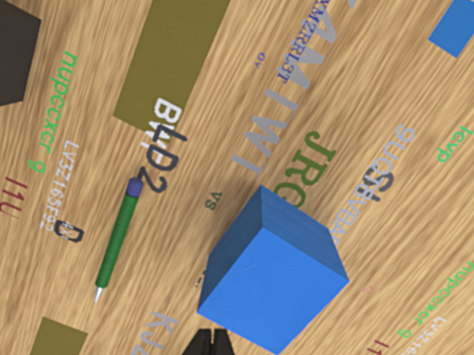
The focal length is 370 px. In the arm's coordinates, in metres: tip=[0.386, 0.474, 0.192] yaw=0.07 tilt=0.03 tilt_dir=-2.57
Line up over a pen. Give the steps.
Pen: pixel (118, 234)
Going straight down, the gripper lands at: (230, 216)
Error right in the picture ≈ -0.063 m
Error up in the picture ≈ -0.009 m
Picture right, in the arm's axes = (cos(yaw), sin(yaw)) = (cos(0.07), sin(0.07)) = (0.998, 0.070)
Picture up, in the arm's axes = (-sin(yaw), cos(yaw)) = (-0.070, 0.998)
Move = error right * picture right + error up * picture up = -0.063 * (0.998, 0.070) + (-0.009) * (-0.070, 0.998) = (-0.062, -0.013) m
New position = tip + move = (0.386, 0.474) + (-0.062, -0.013) = (0.324, 0.461) m
Length of the move = sqrt((-0.062)^2 + (-0.013)^2) = 0.063 m
Already lined up (within 0.02 m)? 0.063 >= 0.02, so no
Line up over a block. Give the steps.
Block: pixel (270, 272)
Going straight down, the gripper lands at: (230, 216)
Error right in the picture ≈ 0.021 m
Error up in the picture ≈ -0.002 m
Picture right, in the arm's axes = (cos(yaw), sin(yaw)) = (cos(0.07), sin(0.07)) = (0.998, 0.070)
Picture up, in the arm's axes = (-sin(yaw), cos(yaw)) = (-0.070, 0.998)
Move = error right * picture right + error up * picture up = 0.021 * (0.998, 0.070) + (-0.002) * (-0.070, 0.998) = (0.021, -0.001) m
New position = tip + move = (0.386, 0.474) + (0.021, -0.001) = (0.407, 0.473) m
Length of the move = sqrt(0.021^2 + (-0.001)^2) = 0.021 m
Already lined up (within 0.02 m)? 0.021 >= 0.02, so no
